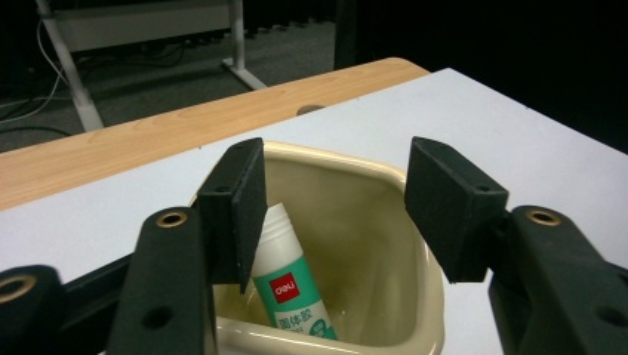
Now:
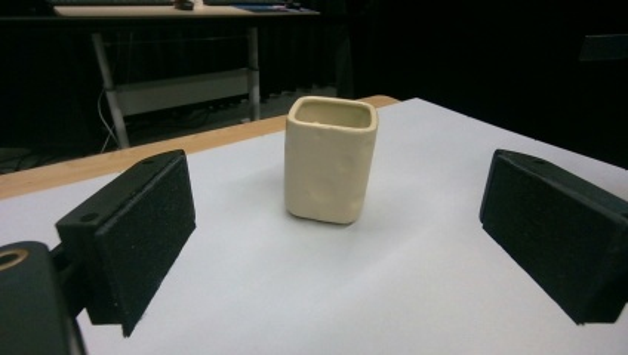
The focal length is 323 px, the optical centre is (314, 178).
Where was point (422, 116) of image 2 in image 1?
[461, 102]
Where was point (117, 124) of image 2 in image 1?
[65, 64]
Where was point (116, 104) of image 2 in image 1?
[59, 36]
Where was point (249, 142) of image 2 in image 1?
[175, 161]
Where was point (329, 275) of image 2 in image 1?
out of view
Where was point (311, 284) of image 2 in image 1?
out of view
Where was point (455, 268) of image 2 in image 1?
out of view
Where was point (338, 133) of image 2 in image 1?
out of view
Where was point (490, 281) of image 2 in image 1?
out of view
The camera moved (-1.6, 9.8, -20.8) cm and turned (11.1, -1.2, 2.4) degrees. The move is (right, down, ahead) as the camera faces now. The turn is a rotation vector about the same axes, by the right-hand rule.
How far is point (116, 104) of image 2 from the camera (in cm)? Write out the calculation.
Same point in image 1: (59, 36)
Lens distortion: small
Without the rotation = (59, 36) rotated by (-11.1, 1.2, -2.4) degrees = (80, 117)
Disparity in x = 80 - 116 = -36 px
Pixels from centre = 80 - 314 = -234 px
Depth = (focal length · move right - pixels from centre · move ahead) / disparity = (323 · (-1.6) - (-234) · (-20.8)) / (-36) = (-516.8 - 4867.2) / (-36) = -5384 / (-36) = 149.6 cm
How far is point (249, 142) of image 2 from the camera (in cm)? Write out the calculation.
Same point in image 1: (175, 161)
Lens distortion: small
Without the rotation = (175, 161) rotated by (-11.1, 1.2, -2.4) degrees = (182, 229)
Disparity in y = 229 - 142 = 87 px
Pixels from centre = 229 - 178 = 51 px
Depth = (focal length · move down - pixels from centre · move ahead) / disparity = (323 · 9.8 - 51 · (-20.8)) / 87 = (3165.4 - (-1060.8)) / 87 = 4226.2 / 87 = 48.6 cm
